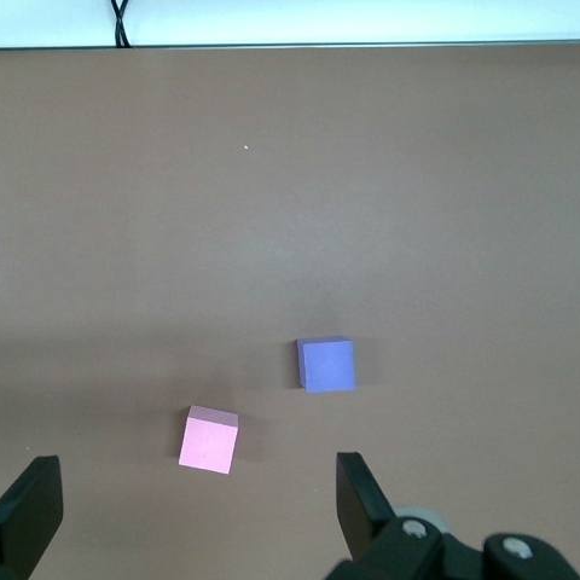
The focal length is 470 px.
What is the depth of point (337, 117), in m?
0.620
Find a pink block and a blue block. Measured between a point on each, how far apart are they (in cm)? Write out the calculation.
Pink block: at (212, 429), depth ~ 57.2 cm
Blue block: at (328, 369), depth ~ 56.4 cm
Offset in the image plane ~ 15.9 cm
Depth offset = 57.2 - 56.4 = 0.8 cm
Straight-line distance = sqrt(offset in the image plane**2 + depth offset**2) = sqrt(15.9**2 + 0.8**2) = 15.9 cm
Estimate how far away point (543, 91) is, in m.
0.617
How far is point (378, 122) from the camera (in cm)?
62.0
